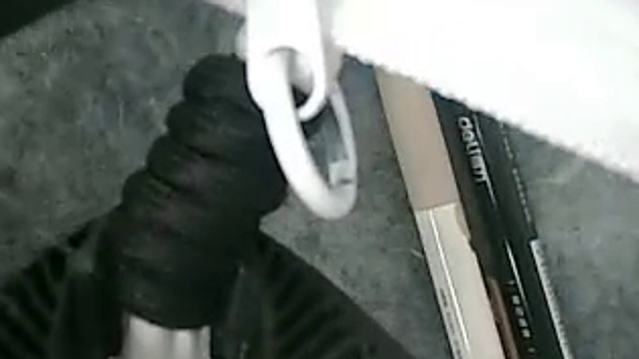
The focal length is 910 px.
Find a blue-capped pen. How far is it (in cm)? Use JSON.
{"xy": [491, 193], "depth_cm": 20.4}
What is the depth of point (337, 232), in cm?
20.7
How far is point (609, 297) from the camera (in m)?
0.207
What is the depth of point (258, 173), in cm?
11.7
